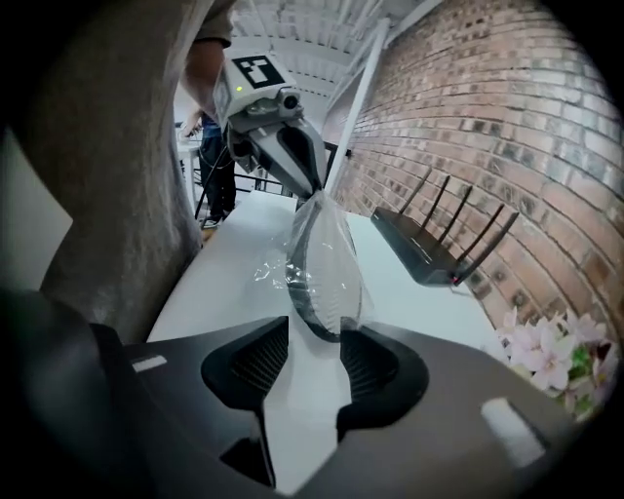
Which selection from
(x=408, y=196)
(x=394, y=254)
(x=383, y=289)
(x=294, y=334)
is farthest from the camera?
(x=408, y=196)

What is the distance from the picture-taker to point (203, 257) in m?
0.162

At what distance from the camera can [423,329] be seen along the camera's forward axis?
163 mm

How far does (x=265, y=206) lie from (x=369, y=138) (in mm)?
1256

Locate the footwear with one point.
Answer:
(315, 284)

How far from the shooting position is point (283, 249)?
0.219 meters

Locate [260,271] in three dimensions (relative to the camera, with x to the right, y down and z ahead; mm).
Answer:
(-67, 32, 175)

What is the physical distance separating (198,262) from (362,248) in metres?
0.273

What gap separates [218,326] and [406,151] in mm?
952

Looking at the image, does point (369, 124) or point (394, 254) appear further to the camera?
point (369, 124)

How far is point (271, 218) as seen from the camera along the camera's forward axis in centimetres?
27.7

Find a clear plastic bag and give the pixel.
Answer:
(327, 256)

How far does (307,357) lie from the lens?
4.49 inches

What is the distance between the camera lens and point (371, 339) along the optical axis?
0.233ft

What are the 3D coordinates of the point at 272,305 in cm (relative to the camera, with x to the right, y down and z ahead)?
(-4.4, 6.3, 14.5)

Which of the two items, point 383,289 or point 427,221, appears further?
point 427,221

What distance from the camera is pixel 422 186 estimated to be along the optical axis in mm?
515

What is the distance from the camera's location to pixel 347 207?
1.289 meters

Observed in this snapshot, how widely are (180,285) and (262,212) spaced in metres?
0.200
